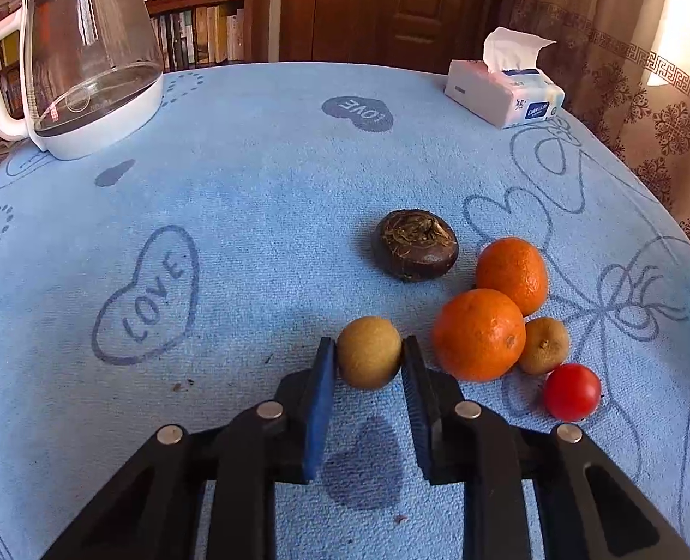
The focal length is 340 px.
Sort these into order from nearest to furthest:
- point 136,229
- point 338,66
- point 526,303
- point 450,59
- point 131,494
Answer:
point 131,494 < point 526,303 < point 136,229 < point 338,66 < point 450,59

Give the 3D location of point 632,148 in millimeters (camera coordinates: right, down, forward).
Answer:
(671, -300, 523)

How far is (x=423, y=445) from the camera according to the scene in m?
0.08

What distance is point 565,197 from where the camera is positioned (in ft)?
0.74

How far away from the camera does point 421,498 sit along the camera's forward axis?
10.4 cm

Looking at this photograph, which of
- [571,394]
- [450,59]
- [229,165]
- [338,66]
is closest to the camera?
[571,394]

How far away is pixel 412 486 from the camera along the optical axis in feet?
0.35

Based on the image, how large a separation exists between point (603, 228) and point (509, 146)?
4.53 inches

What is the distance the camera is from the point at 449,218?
19.4 cm

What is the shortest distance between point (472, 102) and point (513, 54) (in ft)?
0.27

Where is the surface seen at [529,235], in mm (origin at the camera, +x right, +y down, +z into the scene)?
(119, -28, 192)

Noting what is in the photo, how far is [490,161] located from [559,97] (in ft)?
0.64

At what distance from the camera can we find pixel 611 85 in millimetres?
577

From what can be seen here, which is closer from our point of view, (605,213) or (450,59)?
(605,213)

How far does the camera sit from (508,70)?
0.915 ft

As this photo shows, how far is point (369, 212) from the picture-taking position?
192 millimetres

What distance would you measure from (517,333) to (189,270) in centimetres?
15.4

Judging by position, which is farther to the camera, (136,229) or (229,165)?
(229,165)

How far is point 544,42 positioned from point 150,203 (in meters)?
0.43

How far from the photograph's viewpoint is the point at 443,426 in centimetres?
7.7

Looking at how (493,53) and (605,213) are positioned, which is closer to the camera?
(605,213)

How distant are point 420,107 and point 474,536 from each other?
0.34 metres

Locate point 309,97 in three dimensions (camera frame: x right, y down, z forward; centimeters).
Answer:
(-3.7, -17.5, 28.9)
